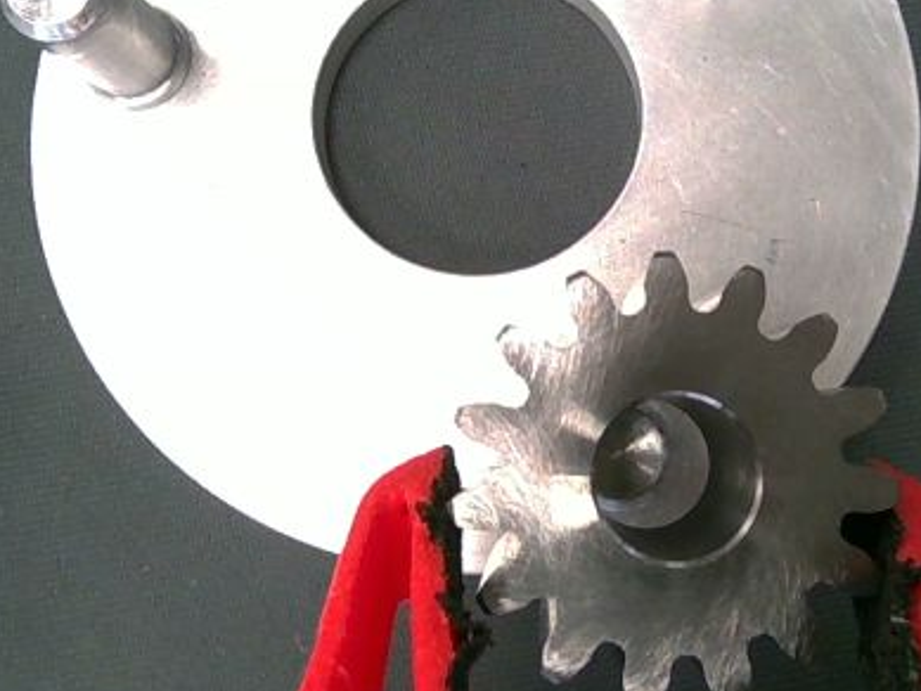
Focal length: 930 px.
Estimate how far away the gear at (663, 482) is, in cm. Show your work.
Real size ≈ 3.6 cm
Opposite edges: (540, 598), (835, 324)
Size in pixels = √((835 - 540)² + (598 - 324)²) = 403 px
Depth = focal length · real size / size in pixels = 930 · 3.6 / 403 = 8.3 cm
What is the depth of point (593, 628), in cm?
7.9
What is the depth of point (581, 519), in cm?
8.0
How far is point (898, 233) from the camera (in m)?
0.139
